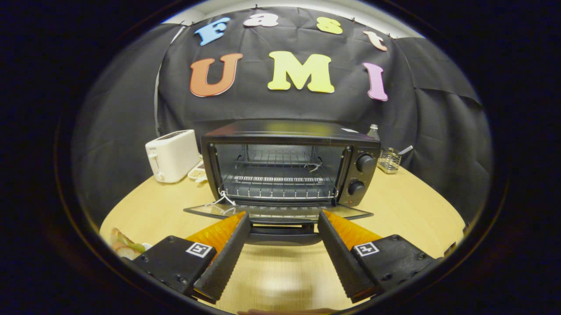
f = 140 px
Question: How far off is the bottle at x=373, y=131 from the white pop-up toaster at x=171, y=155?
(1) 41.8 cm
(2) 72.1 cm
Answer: 2

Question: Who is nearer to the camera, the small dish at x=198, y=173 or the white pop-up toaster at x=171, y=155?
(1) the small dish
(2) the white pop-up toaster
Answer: 2

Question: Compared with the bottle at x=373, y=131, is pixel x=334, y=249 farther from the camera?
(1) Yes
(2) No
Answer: 2

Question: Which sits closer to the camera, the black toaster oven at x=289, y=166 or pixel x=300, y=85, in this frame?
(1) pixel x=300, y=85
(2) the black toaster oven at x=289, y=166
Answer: 2

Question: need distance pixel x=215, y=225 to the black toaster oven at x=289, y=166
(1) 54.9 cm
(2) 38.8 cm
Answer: 2

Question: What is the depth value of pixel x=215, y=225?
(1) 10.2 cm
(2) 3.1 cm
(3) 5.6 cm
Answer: 1

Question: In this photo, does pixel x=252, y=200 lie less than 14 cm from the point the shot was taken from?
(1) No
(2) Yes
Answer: 1

